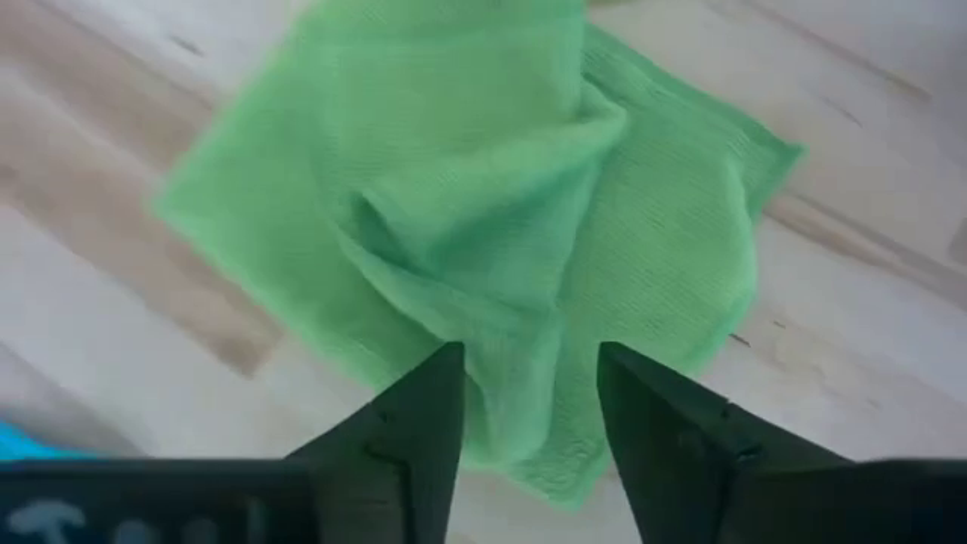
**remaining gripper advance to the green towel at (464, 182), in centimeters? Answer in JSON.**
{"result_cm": 6.7}

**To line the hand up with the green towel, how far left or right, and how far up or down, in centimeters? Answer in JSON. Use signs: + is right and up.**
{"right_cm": -1.9, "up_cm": 2.7}

